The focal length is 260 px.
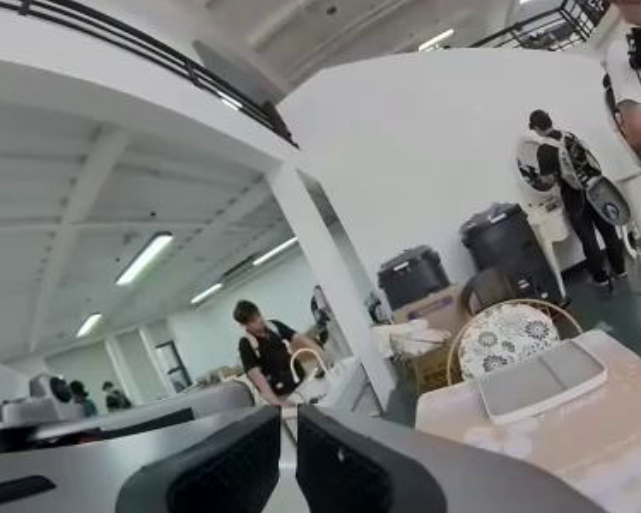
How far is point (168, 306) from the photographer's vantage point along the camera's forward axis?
13.998 ft

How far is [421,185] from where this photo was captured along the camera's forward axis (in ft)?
8.656

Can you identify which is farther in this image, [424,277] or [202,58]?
[202,58]

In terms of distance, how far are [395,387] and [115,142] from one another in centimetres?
271.6

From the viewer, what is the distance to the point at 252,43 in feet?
13.547

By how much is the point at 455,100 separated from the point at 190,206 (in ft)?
9.977

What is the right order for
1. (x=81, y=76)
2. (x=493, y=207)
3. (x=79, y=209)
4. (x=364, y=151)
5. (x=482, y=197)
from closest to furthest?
(x=81, y=76) < (x=79, y=209) < (x=493, y=207) < (x=482, y=197) < (x=364, y=151)

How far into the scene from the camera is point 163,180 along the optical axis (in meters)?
1.939

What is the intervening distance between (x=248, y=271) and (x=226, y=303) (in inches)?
34.40

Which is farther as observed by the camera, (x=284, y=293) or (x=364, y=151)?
(x=284, y=293)

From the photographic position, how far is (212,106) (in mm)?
1563

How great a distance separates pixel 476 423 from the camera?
525 mm

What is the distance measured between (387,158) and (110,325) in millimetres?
5139

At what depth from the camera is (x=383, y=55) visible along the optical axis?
555.2cm

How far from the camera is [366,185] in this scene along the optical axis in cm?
284.1

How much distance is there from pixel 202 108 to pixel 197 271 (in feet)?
11.020

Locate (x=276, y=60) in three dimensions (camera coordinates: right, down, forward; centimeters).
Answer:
(-81.0, -419.8, 480.6)

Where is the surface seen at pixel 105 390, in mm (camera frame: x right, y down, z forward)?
(-3848, 2398, 3298)

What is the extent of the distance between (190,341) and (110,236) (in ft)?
11.543

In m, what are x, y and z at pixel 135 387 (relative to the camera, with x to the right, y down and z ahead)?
(-3.412, 2.430, 3.689)

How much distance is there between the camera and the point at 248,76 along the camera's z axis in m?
3.855

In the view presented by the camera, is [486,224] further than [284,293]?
No

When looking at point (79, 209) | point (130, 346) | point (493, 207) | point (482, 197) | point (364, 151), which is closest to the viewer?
point (79, 209)
